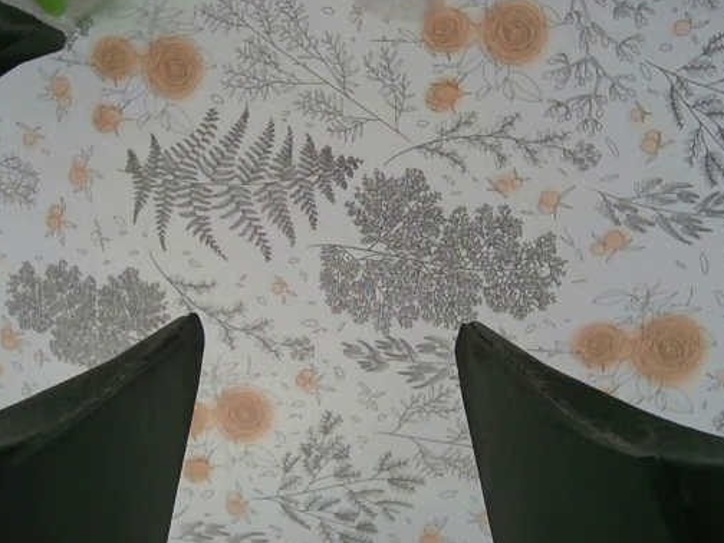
What depth would a depth sensor at the camera report for the spot at pixel (x=9, y=256)? Answer in a sentence. -> It's roughly 0.385 m from the lens.
Is the spot at pixel (x=7, y=316) less than 0.5 m from the camera? -> yep
Camera-to-spot at pixel (x=713, y=391) range? Tell me briefly. -> Depth: 0.369 m.
Find the real distance, not the image one, between the spot at pixel (x=502, y=181) and the spot at pixel (x=328, y=328). Tell me briefly. -> Roughly 0.146 m in a straight line.
Distance of the spot at pixel (x=107, y=53) from camera < 0.8 m? -> yep
State how much farther from the camera the spot at pixel (x=502, y=181) is than the spot at pixel (x=512, y=473). Tell me briefly. -> Roughly 0.251 m.
Distance of the spot at pixel (x=328, y=328) from the lens? Answer in a sentence. -> I'd estimate 0.378 m.
